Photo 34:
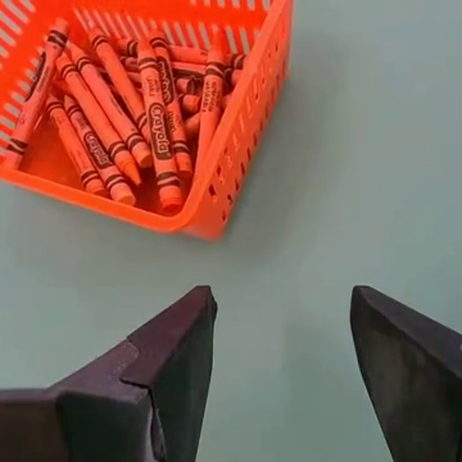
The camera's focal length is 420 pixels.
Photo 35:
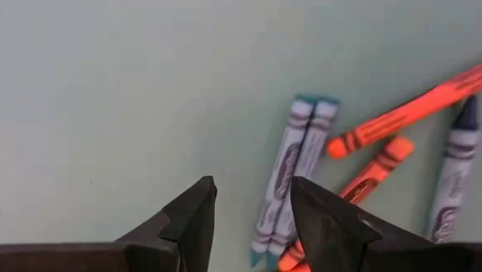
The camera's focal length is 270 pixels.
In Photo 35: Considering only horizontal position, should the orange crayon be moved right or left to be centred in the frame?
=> Left
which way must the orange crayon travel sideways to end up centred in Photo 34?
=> Right
